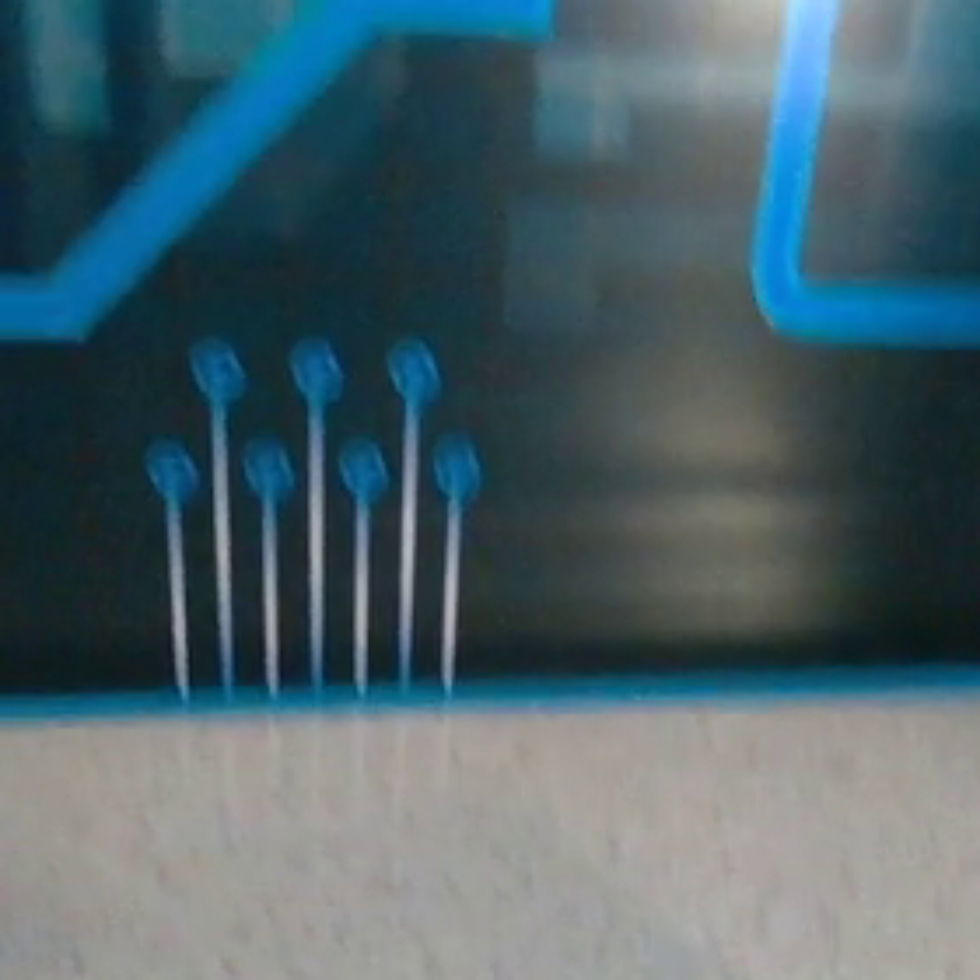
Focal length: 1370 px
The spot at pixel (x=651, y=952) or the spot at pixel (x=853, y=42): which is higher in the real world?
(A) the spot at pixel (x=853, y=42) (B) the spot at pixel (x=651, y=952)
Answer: A
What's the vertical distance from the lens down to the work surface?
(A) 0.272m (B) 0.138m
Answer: A
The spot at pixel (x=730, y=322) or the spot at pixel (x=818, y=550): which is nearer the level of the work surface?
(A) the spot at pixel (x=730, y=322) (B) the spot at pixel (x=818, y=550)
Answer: B
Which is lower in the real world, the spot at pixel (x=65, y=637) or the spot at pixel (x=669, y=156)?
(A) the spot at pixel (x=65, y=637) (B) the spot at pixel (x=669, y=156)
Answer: A
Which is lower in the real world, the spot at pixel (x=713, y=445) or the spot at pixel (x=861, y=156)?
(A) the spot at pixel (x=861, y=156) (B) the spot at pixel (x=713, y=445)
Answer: B
